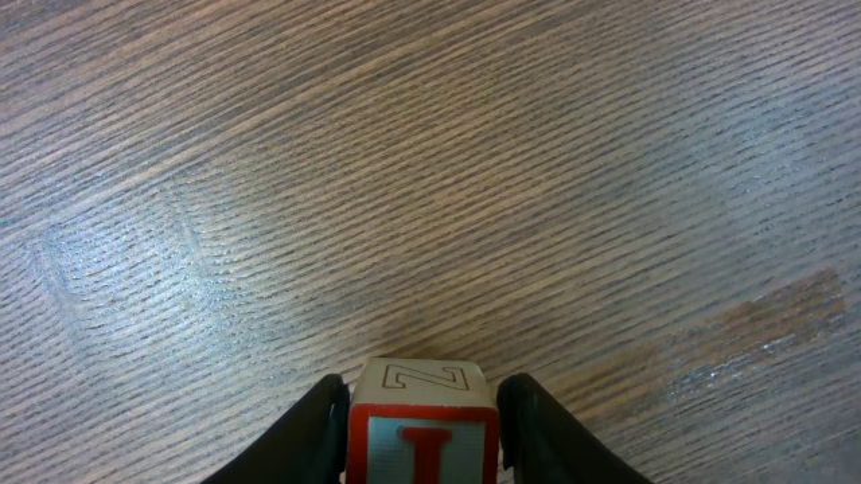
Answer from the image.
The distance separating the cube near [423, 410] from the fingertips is 0.5 in.
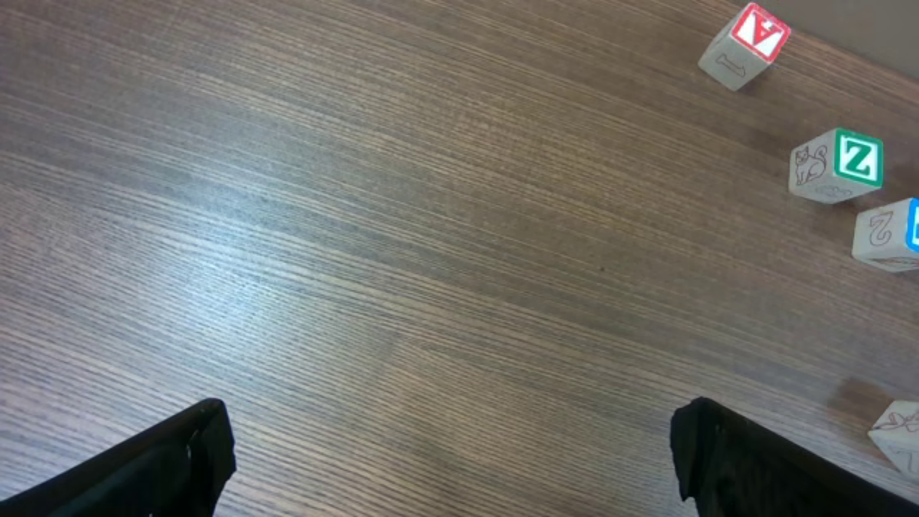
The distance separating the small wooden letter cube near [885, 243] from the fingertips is 11.7 in.
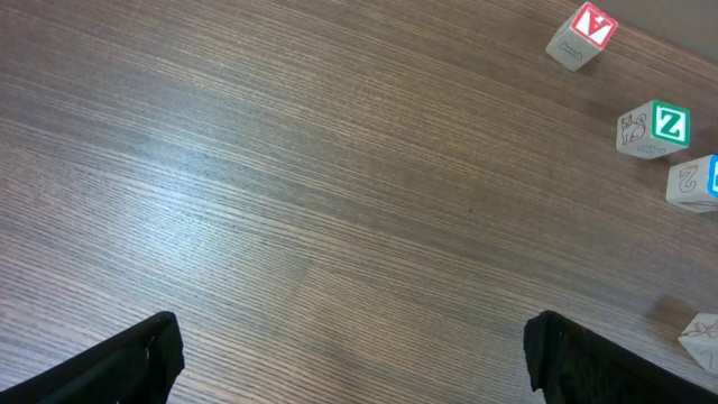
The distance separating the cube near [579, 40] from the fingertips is 11.1 in.
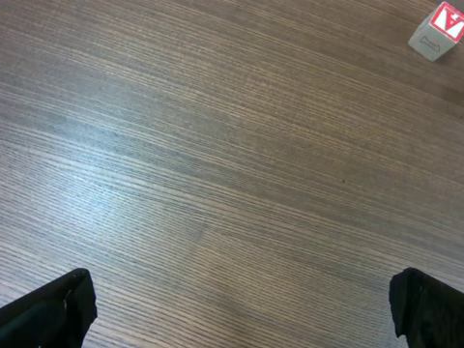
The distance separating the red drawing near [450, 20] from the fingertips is 11.6 in.
